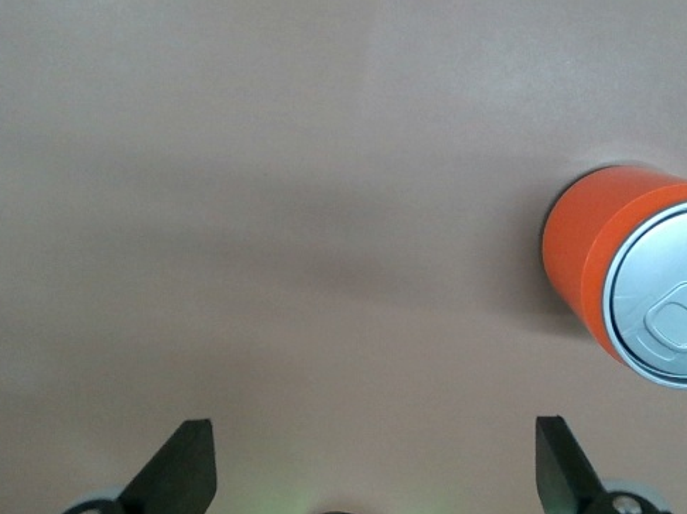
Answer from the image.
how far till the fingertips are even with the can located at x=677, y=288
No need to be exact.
0.28 meters

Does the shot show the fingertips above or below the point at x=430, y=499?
above

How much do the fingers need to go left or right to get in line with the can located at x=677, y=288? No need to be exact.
0.23 meters right

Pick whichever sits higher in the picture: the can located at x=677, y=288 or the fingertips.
the can located at x=677, y=288

